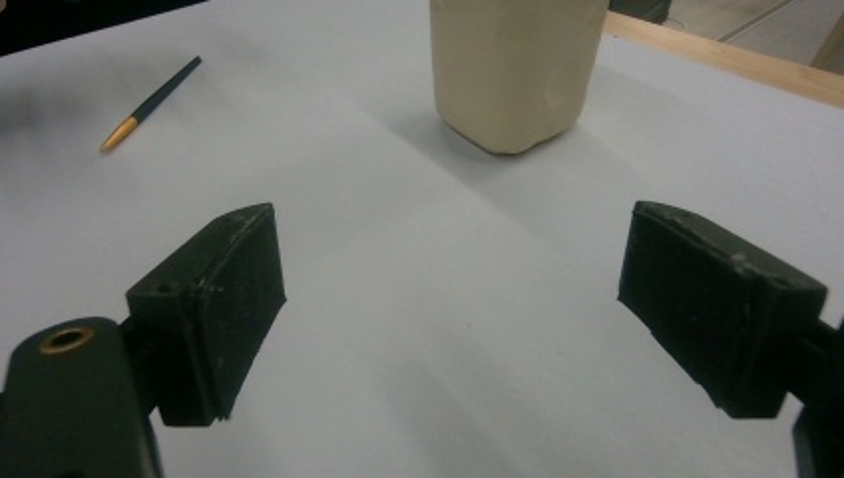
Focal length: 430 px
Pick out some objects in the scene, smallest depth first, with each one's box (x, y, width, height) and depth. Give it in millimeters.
beige container: [430, 0, 179, 153]; 232 mm
black and gold pen: [100, 56, 101, 97]; 350 mm

